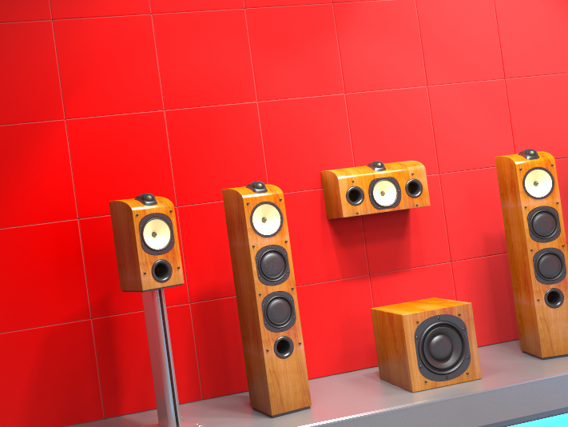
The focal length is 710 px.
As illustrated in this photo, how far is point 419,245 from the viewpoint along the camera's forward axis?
13.1ft

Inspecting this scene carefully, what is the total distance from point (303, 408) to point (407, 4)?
2.30 metres

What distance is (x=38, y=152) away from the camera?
11.2 feet

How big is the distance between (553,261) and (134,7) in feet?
8.08

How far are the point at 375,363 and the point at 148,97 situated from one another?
187 centimetres

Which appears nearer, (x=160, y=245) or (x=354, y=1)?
(x=160, y=245)

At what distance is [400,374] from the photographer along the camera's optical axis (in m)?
3.37

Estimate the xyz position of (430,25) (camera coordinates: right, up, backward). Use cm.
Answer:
(82, 106, -409)

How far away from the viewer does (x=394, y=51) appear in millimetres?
4010

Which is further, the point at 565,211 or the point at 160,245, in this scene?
the point at 565,211

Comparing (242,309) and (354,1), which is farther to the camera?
(354,1)

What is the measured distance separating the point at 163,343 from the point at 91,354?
1.97ft

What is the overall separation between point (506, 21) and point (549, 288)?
63.3 inches

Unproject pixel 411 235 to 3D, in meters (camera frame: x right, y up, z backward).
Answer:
(0.70, -0.12, -3.99)

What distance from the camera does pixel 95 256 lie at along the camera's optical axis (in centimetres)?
347

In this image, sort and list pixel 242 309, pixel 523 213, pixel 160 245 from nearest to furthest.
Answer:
pixel 160 245 → pixel 242 309 → pixel 523 213

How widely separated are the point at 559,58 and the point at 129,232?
283 centimetres

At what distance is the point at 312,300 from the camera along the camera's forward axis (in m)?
3.80

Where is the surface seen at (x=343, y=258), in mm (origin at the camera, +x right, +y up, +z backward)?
(318, -245, -3866)

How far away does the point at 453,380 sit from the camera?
3.34 m

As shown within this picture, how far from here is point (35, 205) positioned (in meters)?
3.40

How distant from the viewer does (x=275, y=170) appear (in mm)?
3774

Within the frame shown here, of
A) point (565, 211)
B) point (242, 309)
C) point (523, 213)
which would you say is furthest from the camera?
point (565, 211)
